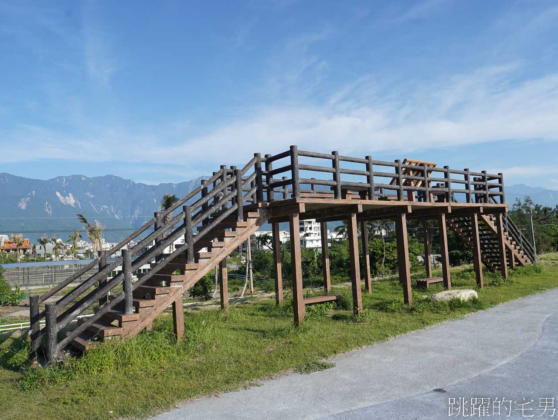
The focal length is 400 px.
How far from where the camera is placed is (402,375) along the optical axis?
6.15m

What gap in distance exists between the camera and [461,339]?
8156mm

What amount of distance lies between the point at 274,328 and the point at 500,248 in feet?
39.8

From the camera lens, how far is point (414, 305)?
11539 millimetres

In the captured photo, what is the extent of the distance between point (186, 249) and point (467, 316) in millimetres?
7361

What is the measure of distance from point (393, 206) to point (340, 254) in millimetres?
27534

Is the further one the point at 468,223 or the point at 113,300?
the point at 468,223

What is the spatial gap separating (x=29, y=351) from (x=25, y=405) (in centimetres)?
218

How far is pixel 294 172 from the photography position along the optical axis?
9312 millimetres

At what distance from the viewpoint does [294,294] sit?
969cm

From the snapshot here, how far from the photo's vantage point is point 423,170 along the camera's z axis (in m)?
13.1

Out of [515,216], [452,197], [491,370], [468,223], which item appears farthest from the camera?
[515,216]

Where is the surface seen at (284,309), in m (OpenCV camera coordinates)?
(0.15, 3.01, 12.09)

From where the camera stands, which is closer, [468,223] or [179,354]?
[179,354]

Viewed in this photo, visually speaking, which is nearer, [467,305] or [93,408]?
[93,408]

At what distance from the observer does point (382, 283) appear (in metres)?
18.1

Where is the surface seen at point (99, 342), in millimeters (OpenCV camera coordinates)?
(-3194, 2346, 7047)

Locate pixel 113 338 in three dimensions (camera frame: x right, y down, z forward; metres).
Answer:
(-2.94, 2.29, 7.06)

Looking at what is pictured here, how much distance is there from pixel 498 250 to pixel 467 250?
1455cm

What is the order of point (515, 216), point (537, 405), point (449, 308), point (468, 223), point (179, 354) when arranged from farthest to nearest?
point (515, 216) > point (468, 223) > point (449, 308) > point (179, 354) > point (537, 405)

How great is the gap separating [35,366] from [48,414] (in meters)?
1.90

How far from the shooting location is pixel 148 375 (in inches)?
253

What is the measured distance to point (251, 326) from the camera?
10.1 m
